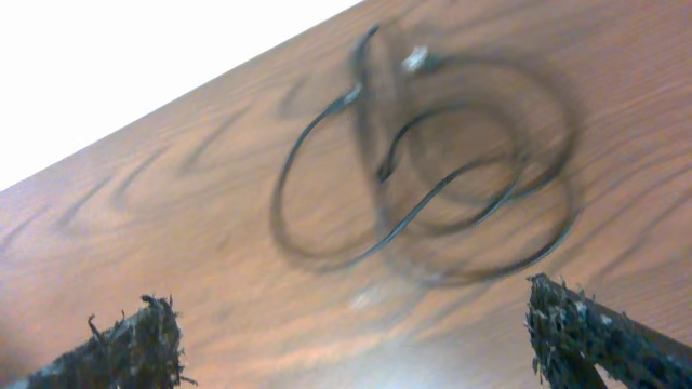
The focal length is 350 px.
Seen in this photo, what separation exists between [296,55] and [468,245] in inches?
10.76

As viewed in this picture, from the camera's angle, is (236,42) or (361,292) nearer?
(361,292)

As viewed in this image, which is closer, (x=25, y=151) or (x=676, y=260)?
(x=676, y=260)

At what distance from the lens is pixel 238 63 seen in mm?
416

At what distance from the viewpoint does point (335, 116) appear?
36.0 centimetres

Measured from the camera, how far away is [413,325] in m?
0.289

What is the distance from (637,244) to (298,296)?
0.896ft

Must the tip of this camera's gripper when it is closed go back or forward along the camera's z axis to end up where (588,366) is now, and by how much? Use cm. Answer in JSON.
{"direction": "back", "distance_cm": 2.8}

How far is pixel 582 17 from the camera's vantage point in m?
0.310

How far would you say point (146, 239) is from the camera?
1.297 feet

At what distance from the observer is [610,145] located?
0.278 meters

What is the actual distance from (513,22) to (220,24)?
0.290m

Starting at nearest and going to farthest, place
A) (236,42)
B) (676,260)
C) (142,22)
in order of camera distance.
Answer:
(676,260), (142,22), (236,42)

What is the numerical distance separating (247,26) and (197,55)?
2.63 inches

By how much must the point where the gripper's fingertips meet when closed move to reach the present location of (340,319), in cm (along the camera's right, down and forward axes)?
(-0.2, 7.7, 21.4)

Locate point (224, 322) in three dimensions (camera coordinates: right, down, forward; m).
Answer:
(-0.116, 0.127, 0.341)

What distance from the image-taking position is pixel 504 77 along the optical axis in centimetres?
31.7

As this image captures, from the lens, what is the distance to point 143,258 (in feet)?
1.282

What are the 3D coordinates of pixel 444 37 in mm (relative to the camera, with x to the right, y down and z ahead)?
(101, -154, 345)

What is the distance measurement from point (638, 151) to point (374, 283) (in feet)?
0.768

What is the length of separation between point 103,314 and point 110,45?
0.290m

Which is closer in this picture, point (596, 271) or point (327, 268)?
point (596, 271)

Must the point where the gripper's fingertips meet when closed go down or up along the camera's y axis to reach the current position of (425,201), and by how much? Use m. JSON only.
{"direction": "up", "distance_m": 0.027}

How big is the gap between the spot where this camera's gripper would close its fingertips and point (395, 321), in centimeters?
21.7

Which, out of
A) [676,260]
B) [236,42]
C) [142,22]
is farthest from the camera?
[236,42]

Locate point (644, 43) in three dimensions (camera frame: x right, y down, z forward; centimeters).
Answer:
(25.1, -12.4, 28.9)

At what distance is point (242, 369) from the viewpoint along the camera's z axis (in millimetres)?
324
